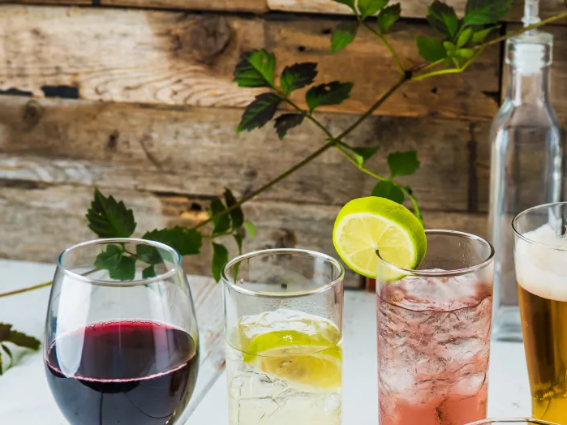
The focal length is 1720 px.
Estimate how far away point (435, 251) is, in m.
0.947
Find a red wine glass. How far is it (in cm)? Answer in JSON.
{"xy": [122, 409], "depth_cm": 84.8}
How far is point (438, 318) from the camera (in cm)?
91.3
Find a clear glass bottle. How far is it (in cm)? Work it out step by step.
Position in the image: (521, 160)
Opposite edges: (501, 337), (536, 2)
Apparent size = sqrt((536 - 501)^2 + (337 - 2)^2) = 337 px
Real size: about 23.1 cm
Depth = focal length * real size / apparent size = 1720 * 23.1 / 337 = 117.9 cm
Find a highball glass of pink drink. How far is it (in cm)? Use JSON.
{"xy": [429, 374], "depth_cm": 92.3}
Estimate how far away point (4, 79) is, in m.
1.302
